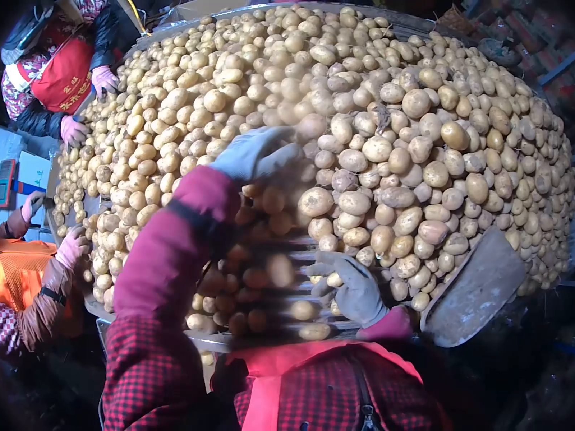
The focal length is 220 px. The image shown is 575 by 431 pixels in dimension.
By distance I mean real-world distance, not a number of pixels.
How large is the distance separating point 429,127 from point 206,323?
21.72 inches

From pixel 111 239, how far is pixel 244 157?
0.349 metres

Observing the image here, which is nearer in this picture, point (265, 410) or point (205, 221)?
point (265, 410)

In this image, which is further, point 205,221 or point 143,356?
point 205,221

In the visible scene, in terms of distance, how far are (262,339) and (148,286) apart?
11.47 inches

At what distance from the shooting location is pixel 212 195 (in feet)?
0.886

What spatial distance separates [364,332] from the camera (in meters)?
0.323

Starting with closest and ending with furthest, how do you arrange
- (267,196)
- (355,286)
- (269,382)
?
(269,382) < (355,286) < (267,196)

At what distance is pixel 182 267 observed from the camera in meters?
0.246

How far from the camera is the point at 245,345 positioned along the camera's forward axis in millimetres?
391

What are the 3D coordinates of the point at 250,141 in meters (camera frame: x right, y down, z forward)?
(-0.058, -0.114, 0.325)

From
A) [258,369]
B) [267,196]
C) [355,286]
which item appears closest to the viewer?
[258,369]

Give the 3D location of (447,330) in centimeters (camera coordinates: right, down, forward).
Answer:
(35.3, 25.5, 34.4)

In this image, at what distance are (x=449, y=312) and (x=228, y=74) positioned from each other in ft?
2.389

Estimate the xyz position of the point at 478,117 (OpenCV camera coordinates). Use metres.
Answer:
(0.330, -0.173, 0.247)

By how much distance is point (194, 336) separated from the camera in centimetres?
38.1

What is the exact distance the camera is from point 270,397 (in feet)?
0.470

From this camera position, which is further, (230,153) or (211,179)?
(230,153)

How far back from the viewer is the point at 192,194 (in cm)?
26.5

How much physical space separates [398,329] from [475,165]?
11.90 inches

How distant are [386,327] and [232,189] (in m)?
0.324

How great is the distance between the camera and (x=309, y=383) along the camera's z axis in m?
0.162

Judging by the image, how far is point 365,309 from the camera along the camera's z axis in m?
0.324
